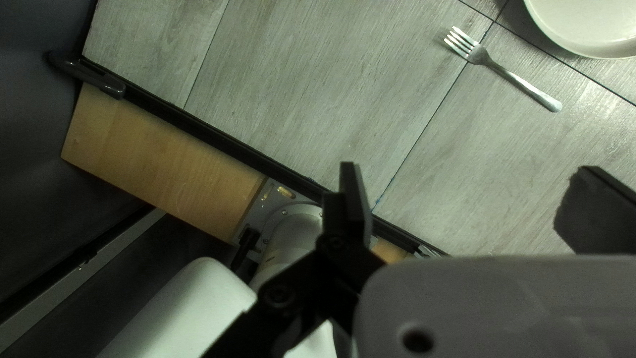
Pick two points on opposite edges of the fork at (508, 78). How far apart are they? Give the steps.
Physical span ≈ 17.6 cm
Opposite edges: (447, 34), (555, 112)
Apparent span = √((555 − 447)² + (112 − 34)²) = 133 px
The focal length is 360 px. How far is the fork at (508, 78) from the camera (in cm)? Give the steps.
Distance from the camera = focal length × physical span / apparent span = 360 × 17.6 / 133 = 47.6 cm
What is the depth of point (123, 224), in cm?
75.1
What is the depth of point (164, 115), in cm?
49.7
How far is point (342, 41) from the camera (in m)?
0.47
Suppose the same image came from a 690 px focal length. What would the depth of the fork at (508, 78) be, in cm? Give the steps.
Distance from the camera = focal length × physical span / apparent span = 690 × 17.6 / 133 = 91.3 cm
